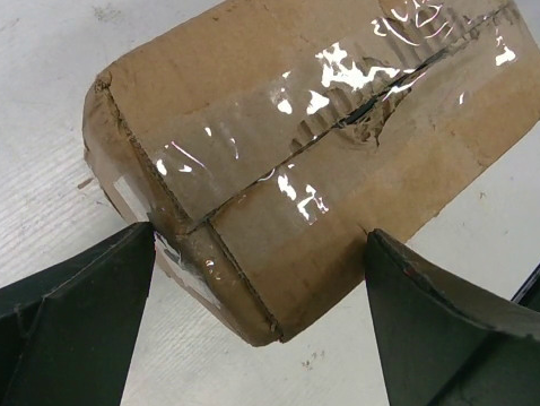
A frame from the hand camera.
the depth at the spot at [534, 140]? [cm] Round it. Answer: Estimated at 49 centimeters.
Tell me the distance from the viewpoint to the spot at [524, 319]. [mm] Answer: Depth: 75 millimeters.
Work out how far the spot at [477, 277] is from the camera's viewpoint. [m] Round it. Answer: That's 0.45 meters.
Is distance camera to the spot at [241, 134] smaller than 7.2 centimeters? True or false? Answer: false
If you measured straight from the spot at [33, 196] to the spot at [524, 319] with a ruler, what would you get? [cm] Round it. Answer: ~30 centimeters
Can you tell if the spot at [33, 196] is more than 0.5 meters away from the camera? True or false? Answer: false
